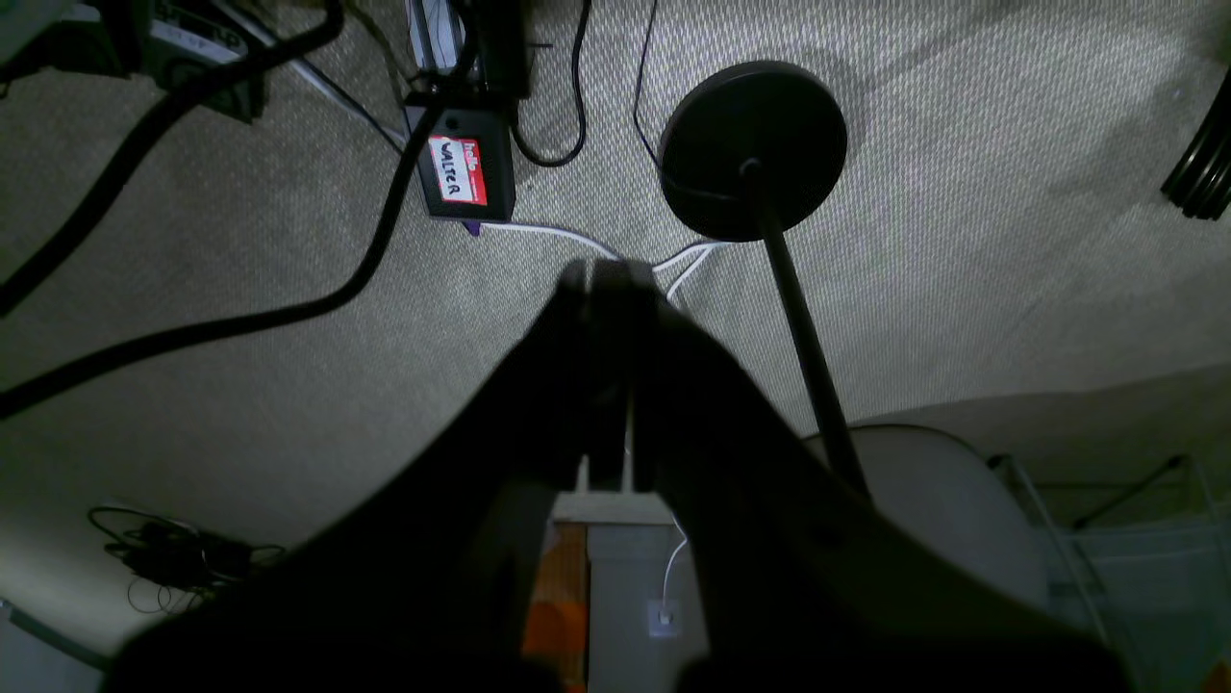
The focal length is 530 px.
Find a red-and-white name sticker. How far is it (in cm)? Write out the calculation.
Position in the image: (455, 152)
Edges: (452, 137), (463, 202)
Size in the image = √((463 − 452)² + (202 − 137)²) = 66 px
Actual size ≈ 6.7 cm
Depth = focal length × actual size / size in the image = 530 × 6.7 / 66 = 53.8 cm
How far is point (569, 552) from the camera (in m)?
1.559
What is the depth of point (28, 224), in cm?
69.2
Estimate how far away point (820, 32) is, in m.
0.533
